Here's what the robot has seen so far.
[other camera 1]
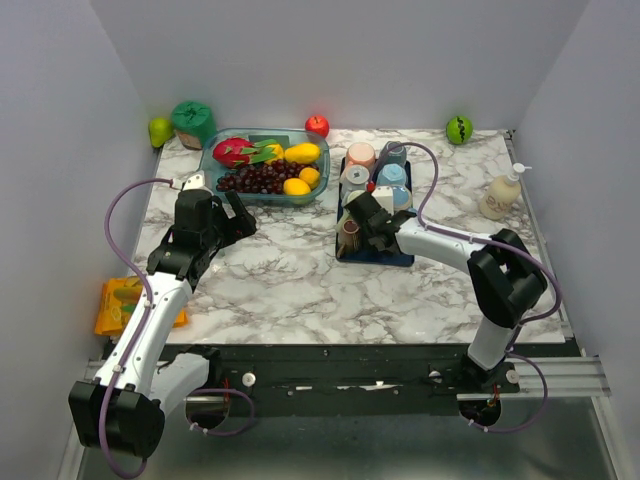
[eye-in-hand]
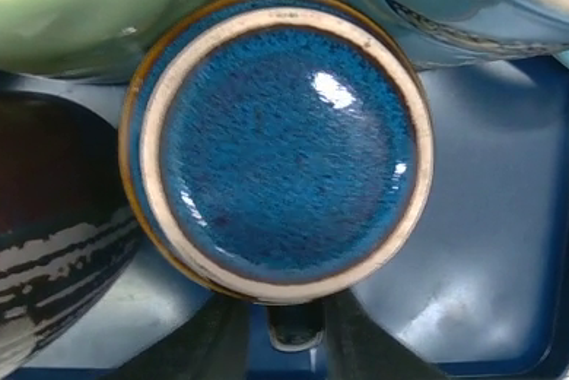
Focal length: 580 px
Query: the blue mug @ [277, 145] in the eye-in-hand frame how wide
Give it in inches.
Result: 2.1 inches
